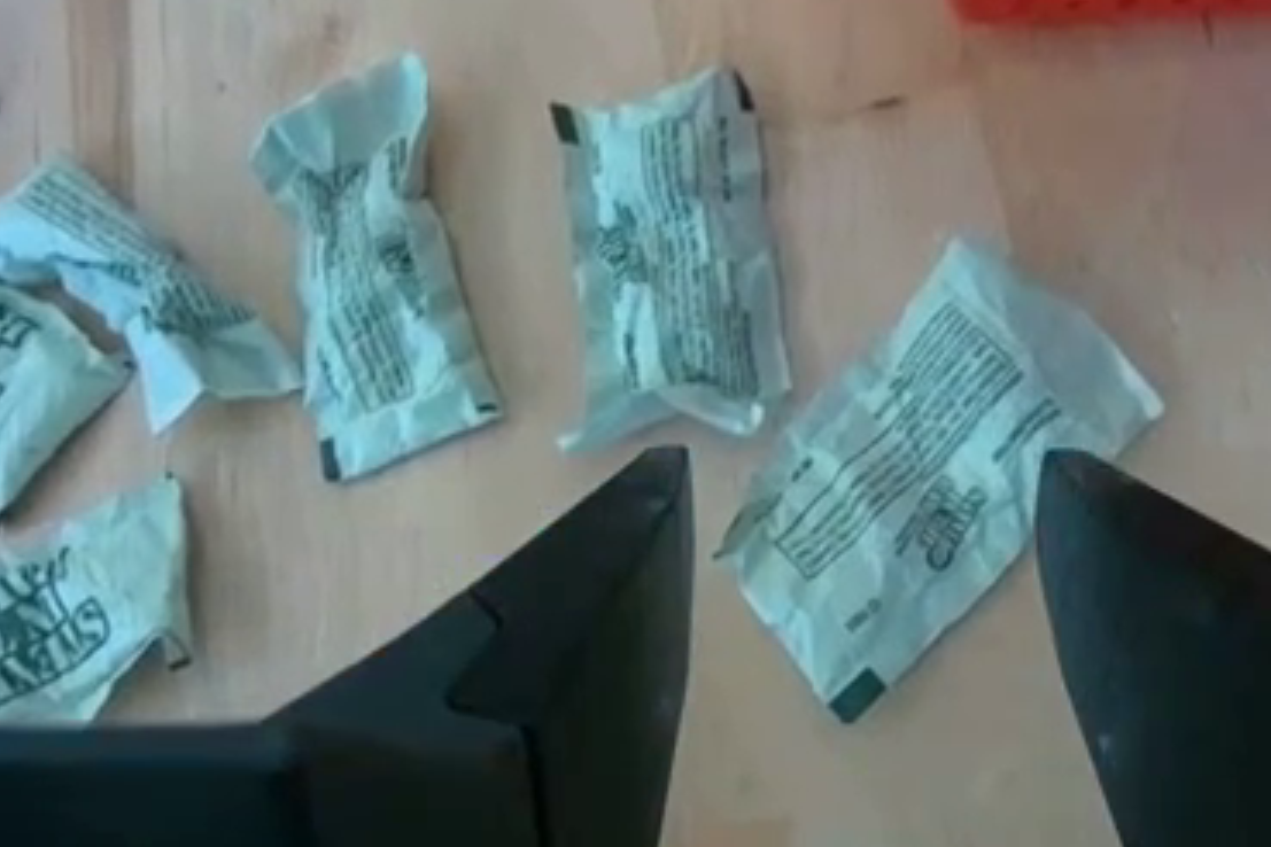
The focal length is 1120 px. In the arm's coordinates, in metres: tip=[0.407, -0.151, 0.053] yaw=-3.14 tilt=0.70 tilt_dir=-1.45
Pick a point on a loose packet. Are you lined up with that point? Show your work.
Loose packet: at (928, 463)
Where the gripper would land if it went straight down: (875, 549)
Offset right in the picture ≈ 0.007 m
Offset up in the picture ≈ 0.011 m
Picture right, in the arm's axes = (cos(yaw), sin(yaw)) = (cos(-3.14), sin(-3.14)) = (-1.000, -0.002)
Picture up, in the arm's axes = (-sin(yaw), cos(yaw)) = (0.002, -1.000)
Move = offset right * picture right + offset up * picture up = 0.007 * (-1.000, -0.002) + 0.011 * (0.002, -1.000) = (-0.007, -0.011) m
Target = tip + move = (0.407, -0.151) + (-0.007, -0.011) = (0.400, -0.162) m
Length of the move = sqrt((-0.007)^2 + (-0.011)^2) = 0.013 m
Lined up (within 0.02 m)? 0.013 < 0.02, so yes
